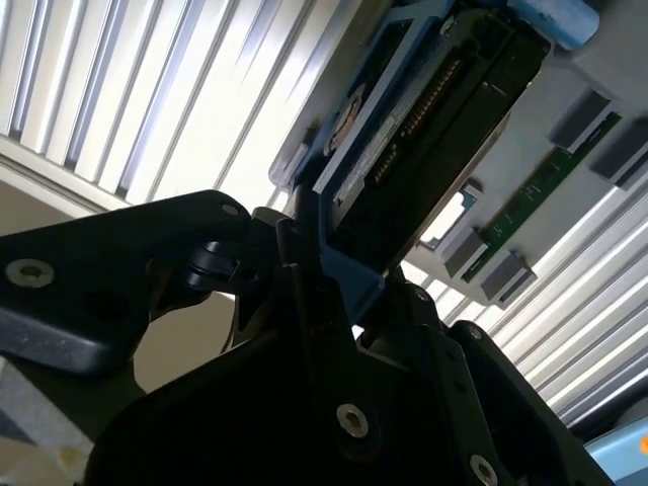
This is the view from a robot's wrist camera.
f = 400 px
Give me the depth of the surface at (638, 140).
0.237 meters

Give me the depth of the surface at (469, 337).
0.112 meters

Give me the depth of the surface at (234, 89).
0.263 meters

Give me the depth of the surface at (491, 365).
0.104 meters

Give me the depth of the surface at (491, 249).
0.277 meters

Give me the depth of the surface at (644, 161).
0.242 meters

